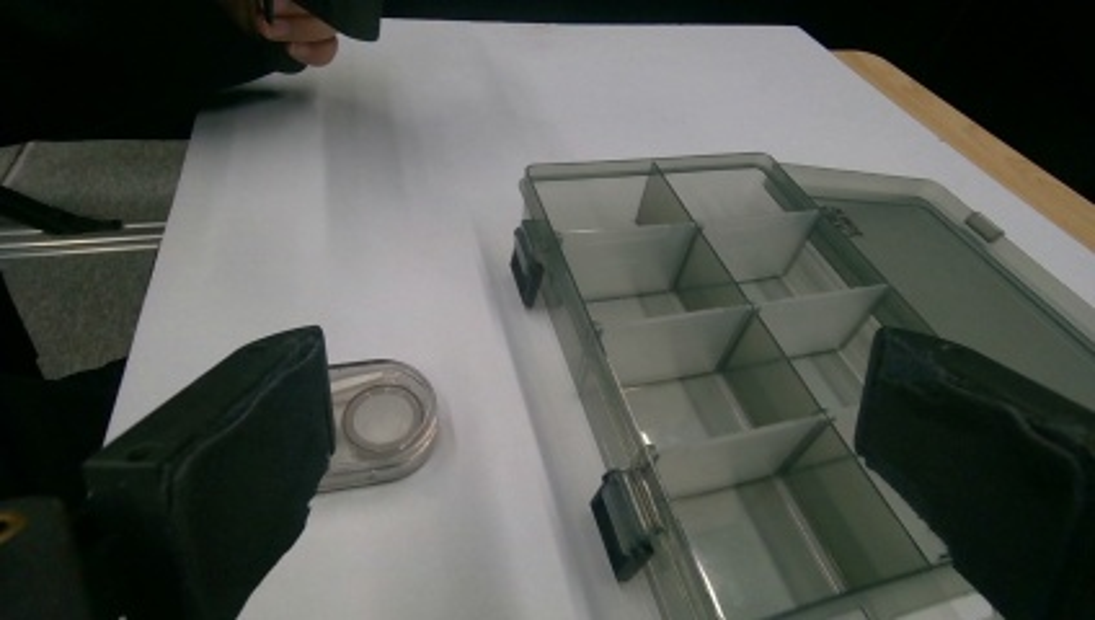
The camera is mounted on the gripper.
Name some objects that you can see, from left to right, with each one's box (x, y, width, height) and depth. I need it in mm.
1. clear plastic magnifier: [320, 359, 119, 132], 187 mm
2. clear plastic compartment box: [514, 155, 581, 465], 206 mm

